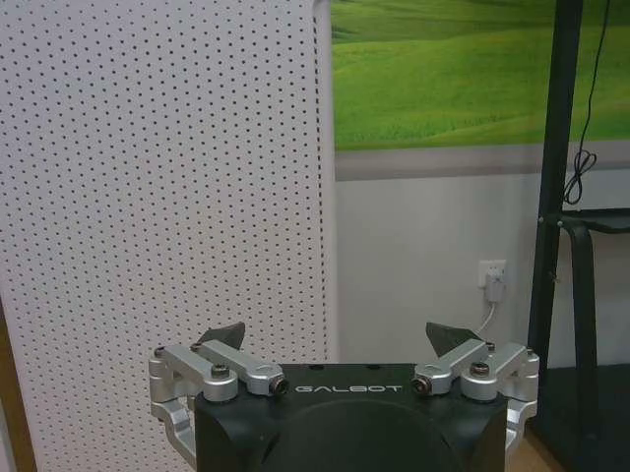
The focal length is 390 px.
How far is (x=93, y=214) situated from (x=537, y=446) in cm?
117.2

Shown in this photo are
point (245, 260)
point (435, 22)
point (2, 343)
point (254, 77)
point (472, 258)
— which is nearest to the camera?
point (254, 77)

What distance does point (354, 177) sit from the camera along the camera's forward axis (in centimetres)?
112.8

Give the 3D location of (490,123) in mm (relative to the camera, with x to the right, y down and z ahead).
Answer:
(498, -339, 1098)

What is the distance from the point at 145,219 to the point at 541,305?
103.2 centimetres

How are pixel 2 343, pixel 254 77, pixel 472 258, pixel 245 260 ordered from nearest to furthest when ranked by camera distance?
pixel 254 77, pixel 245 260, pixel 2 343, pixel 472 258

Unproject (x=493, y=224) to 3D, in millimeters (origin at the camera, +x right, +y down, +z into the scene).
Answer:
(534, -52, 1161)

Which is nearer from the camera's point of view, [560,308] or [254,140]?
[254,140]

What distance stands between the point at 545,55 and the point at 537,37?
0.053 metres

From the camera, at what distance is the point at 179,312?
0.634 m

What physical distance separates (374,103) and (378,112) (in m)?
0.027

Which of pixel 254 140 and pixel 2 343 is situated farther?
pixel 2 343

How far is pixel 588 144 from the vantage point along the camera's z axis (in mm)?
1110

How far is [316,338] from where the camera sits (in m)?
0.655

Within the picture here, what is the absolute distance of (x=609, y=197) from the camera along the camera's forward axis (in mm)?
1145

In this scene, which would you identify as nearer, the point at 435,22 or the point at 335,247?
the point at 335,247

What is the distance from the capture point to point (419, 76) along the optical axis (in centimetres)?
107.0

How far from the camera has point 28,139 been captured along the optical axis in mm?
572

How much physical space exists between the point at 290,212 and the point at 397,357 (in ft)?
2.689

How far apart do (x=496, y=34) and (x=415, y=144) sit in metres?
0.359

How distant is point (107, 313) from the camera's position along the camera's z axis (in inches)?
24.82

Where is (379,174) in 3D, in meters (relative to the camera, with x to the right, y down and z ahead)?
(0.183, -0.196, 1.126)

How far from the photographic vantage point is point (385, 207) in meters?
1.148
